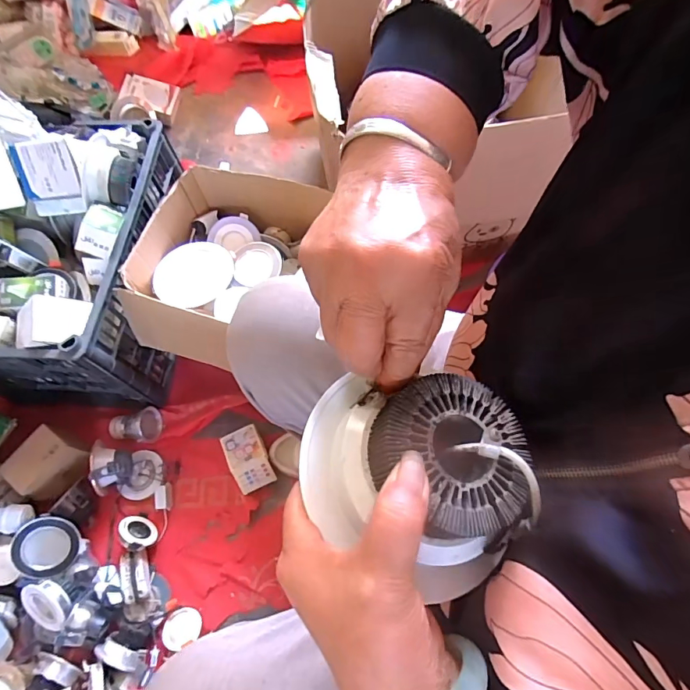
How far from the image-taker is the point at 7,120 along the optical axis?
72.9cm

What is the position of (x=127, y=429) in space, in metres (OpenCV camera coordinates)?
(-0.413, 0.161, 0.827)

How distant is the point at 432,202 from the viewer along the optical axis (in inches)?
7.87

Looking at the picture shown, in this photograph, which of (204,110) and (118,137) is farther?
(204,110)

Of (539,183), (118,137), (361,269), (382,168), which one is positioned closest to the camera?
(361,269)

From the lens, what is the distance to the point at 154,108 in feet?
3.894

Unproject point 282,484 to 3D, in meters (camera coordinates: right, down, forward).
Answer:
(-0.114, 0.256, 0.798)

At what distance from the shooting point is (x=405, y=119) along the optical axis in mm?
215

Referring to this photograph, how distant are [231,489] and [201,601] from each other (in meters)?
0.182

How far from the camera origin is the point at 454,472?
0.226m

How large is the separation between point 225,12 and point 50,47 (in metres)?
0.539

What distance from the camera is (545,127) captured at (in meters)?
0.635

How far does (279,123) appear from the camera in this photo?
4.054 feet

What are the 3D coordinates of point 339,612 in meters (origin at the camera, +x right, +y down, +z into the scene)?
(-0.002, 0.112, 0.183)

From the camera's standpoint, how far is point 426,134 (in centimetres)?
21.6

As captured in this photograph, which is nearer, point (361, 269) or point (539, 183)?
point (361, 269)

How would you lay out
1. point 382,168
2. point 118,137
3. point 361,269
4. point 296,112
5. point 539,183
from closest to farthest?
point 361,269 < point 382,168 < point 539,183 < point 118,137 < point 296,112

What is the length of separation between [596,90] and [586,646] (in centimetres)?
26.8

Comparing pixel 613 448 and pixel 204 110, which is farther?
pixel 204 110

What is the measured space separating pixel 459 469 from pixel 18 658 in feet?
2.741

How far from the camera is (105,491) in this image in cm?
78.5

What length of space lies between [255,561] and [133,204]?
2.138ft

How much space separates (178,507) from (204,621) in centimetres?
19.4
